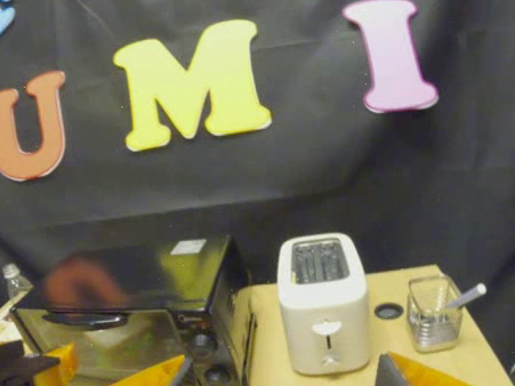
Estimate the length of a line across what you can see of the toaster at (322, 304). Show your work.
Real size: about 11.4 cm
Edges: (281, 311), (368, 298)
Apparent size = sqrt((368 - 281)^2 + (311 - 298)^2) = 88 px
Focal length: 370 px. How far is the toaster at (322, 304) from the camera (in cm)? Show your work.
Depth = focal length * real size / apparent size = 370 * 11.4 / 88 = 47.9 cm
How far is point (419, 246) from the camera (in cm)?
83.0
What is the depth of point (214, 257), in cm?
54.1
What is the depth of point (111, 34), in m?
0.74
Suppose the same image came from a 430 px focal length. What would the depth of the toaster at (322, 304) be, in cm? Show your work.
Depth = focal length * real size / apparent size = 430 * 11.4 / 88 = 55.7 cm
